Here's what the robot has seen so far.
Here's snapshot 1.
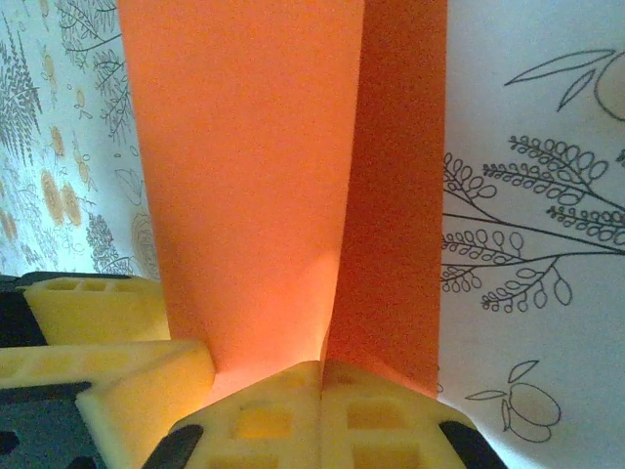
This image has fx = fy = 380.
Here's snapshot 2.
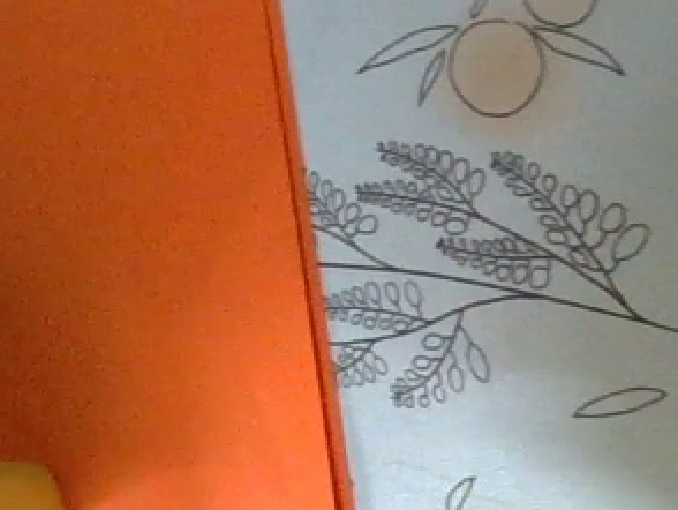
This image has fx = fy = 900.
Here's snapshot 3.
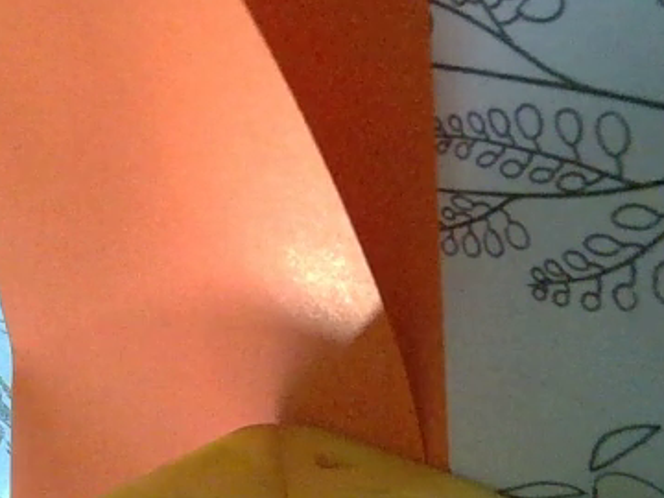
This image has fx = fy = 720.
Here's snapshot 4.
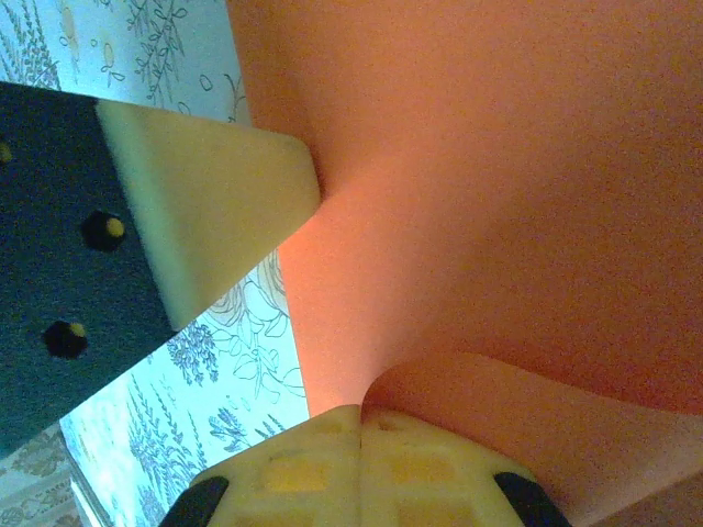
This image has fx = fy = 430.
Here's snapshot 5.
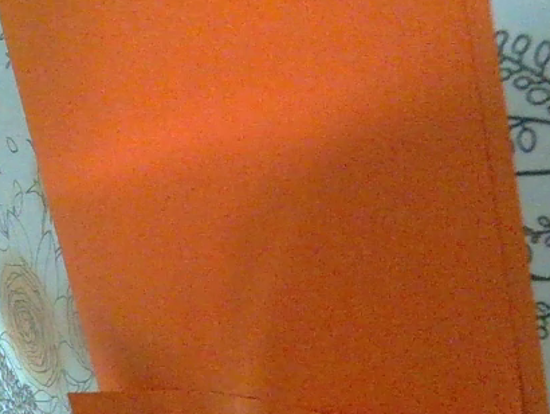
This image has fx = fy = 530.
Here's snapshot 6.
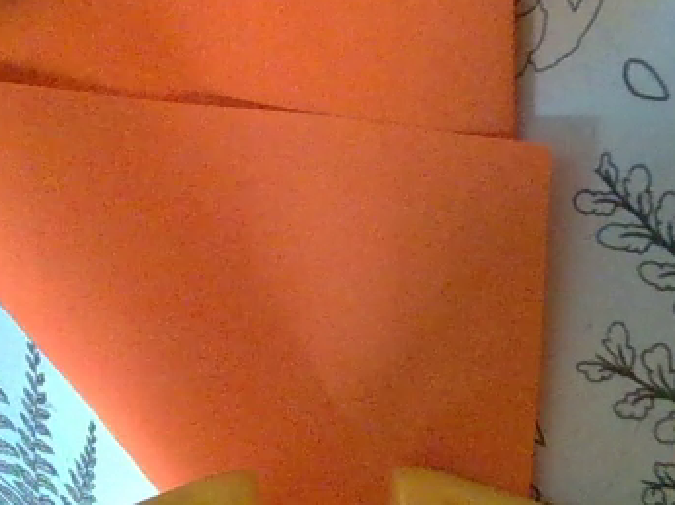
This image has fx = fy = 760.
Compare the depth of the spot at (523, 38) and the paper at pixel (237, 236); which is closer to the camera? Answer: the spot at (523, 38)
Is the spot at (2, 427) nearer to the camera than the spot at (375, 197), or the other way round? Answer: the spot at (375, 197)
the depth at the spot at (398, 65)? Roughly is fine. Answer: 0.08m
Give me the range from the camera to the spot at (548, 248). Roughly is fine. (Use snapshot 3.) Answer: 0.06m
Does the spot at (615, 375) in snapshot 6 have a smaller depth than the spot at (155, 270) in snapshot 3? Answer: yes
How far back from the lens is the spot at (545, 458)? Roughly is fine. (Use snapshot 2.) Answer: 0.11m
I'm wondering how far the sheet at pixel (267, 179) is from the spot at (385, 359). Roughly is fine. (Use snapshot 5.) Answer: 0.03m
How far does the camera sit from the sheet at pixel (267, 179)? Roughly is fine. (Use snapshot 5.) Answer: 0.08m
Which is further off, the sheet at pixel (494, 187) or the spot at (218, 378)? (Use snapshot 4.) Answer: the spot at (218, 378)
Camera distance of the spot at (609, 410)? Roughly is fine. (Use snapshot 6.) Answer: 0.08m
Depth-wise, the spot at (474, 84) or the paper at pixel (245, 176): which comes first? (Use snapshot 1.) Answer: the spot at (474, 84)
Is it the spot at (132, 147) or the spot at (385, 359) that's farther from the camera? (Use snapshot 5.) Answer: the spot at (132, 147)
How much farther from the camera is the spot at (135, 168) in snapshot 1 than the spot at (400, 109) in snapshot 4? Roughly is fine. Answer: 0.10m
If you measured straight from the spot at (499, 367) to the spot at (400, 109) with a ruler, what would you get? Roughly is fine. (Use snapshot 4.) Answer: 0.05m
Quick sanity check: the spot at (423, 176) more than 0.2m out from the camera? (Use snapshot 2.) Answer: no
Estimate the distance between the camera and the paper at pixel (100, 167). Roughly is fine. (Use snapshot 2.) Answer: 0.14m
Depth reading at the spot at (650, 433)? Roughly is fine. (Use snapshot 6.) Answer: 0.07m
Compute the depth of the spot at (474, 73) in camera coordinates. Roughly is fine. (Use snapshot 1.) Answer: 0.07m
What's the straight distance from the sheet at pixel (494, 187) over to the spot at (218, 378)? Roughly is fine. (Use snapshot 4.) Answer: 0.13m
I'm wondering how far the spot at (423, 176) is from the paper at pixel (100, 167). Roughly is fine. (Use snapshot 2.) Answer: 0.06m
